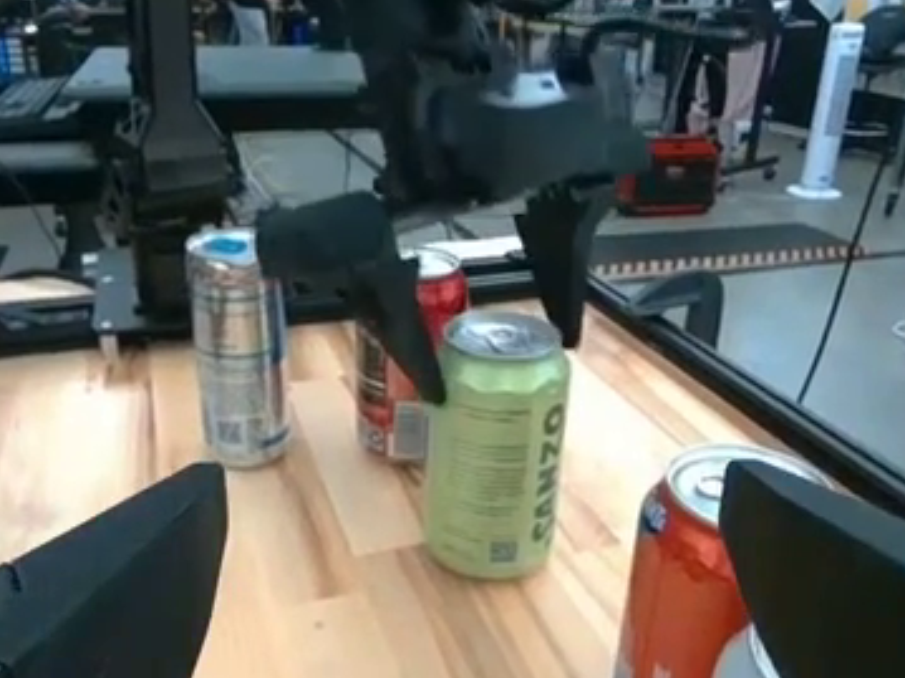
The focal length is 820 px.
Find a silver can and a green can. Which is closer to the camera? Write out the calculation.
Silver can: at (238, 303), depth ≈ 45.1 cm
Green can: at (505, 366), depth ≈ 35.8 cm
Depths: 35.8 < 45.1
Closer: green can
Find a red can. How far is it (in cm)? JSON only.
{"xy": [394, 432], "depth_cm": 48.2}
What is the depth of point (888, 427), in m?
2.136
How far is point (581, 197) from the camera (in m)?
0.378
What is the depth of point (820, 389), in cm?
234.1
